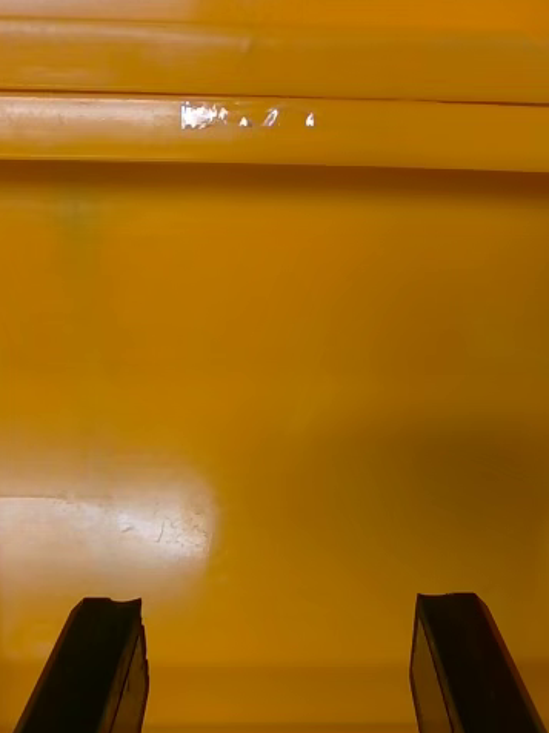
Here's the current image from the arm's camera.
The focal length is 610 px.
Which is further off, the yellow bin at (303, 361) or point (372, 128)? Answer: Of the yellow bin at (303, 361) and point (372, 128), the more distant from the viewpoint is the yellow bin at (303, 361).
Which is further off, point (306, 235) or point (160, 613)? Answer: Of point (306, 235) and point (160, 613), the more distant from the viewpoint is point (160, 613).
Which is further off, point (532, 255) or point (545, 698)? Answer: Of point (532, 255) and point (545, 698), the more distant from the viewpoint is point (545, 698).
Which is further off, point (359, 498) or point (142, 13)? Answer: Of point (359, 498) and point (142, 13), the more distant from the viewpoint is point (359, 498).
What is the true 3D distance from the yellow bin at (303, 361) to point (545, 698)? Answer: The real-world distance between the yellow bin at (303, 361) and point (545, 698) is approximately 21.3 cm.
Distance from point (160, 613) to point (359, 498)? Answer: Measured point to point, point (359, 498) and point (160, 613) are 10.5 cm apart.
